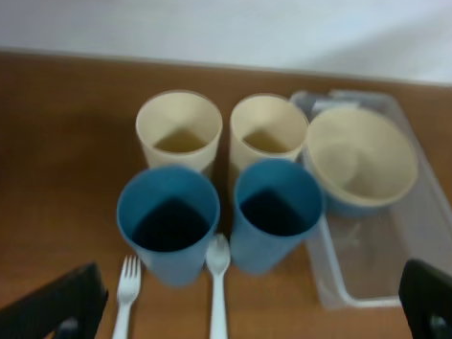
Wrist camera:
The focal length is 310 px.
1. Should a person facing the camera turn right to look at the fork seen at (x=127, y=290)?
yes
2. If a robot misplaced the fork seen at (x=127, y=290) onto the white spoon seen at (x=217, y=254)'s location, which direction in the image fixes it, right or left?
left
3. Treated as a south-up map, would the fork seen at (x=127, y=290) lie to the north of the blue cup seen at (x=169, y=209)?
yes
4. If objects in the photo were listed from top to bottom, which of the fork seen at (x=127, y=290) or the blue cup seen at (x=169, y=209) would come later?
the fork
